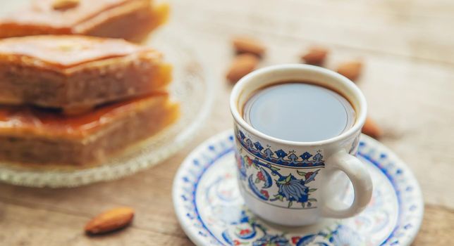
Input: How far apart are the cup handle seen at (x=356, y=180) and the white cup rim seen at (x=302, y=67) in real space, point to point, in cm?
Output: 6.8
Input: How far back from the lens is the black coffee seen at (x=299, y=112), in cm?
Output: 38.0
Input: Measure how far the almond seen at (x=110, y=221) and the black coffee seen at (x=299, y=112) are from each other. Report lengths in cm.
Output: 10.6
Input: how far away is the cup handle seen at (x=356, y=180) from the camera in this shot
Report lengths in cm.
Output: 35.5
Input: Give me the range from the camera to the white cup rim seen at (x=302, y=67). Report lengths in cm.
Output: 39.7
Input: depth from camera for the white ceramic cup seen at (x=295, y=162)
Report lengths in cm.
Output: 36.2
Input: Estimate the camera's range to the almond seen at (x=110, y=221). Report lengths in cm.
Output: 40.5
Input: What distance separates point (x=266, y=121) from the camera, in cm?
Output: 37.7
